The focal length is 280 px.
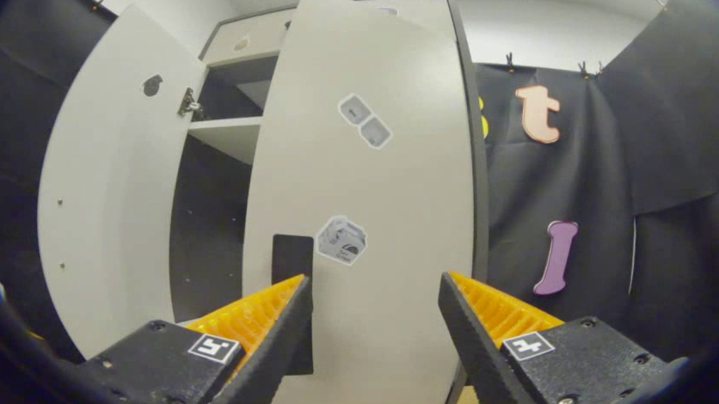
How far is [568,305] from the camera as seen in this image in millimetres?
656

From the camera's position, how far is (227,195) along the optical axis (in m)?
0.583

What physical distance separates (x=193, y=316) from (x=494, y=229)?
84.2cm

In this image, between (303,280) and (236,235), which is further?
(236,235)

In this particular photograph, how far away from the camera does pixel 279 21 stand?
0.411 meters

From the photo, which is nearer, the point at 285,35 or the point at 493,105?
the point at 285,35

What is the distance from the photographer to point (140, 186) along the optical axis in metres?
0.326

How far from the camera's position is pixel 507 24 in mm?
1162

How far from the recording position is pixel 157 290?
35.4 cm

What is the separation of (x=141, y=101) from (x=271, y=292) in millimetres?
397

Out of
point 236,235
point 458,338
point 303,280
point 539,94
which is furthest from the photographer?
point 539,94

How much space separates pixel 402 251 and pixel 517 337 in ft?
0.737

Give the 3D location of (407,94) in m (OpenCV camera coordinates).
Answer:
(0.060, -0.151, 0.317)

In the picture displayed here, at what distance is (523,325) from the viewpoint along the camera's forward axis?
0.278 ft

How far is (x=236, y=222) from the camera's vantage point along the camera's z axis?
62.3cm

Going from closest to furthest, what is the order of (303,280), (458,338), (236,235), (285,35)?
(458,338), (303,280), (285,35), (236,235)

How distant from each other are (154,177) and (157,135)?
0.078 m

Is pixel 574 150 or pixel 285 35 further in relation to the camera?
pixel 574 150

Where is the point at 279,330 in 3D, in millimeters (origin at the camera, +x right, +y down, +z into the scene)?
(-33, 62, 100)

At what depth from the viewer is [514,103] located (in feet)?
2.714

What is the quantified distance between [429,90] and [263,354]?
0.360 metres

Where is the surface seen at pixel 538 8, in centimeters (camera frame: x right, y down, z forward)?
(127.9, -150.0, 114.2)

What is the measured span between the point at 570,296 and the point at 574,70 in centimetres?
102.9
